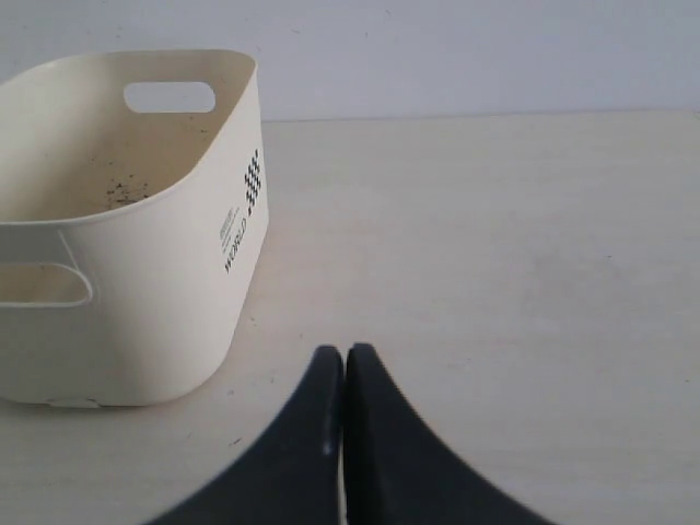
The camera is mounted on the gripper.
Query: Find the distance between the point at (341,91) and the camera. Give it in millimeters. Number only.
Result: 647
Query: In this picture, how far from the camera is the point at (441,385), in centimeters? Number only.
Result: 32.1
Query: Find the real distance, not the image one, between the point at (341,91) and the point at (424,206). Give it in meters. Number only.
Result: 0.230
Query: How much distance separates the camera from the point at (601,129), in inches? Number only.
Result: 23.7
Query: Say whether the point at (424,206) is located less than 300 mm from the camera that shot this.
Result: No.
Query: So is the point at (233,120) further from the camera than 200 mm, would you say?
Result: Yes.
